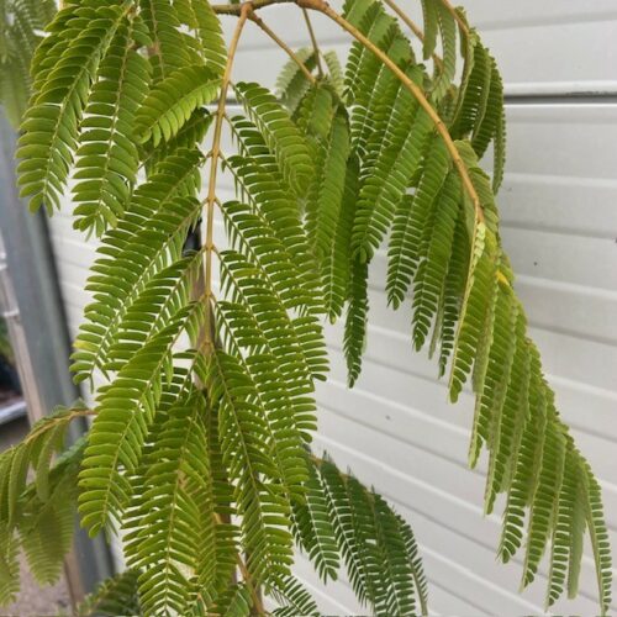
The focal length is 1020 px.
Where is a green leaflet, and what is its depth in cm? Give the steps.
Position in the image: (251, 470)
Edge pixels: (221, 352), (278, 576)
Size in pixels = √((278 − 221)² + (576 − 352)²) = 231 px
Real size ≈ 11.4 cm
Distance = focal length × real size / size in pixels = 1020 × 11.4 / 231 = 50.3 cm
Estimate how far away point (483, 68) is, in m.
0.604
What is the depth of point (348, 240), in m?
0.610
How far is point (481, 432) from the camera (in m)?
0.507
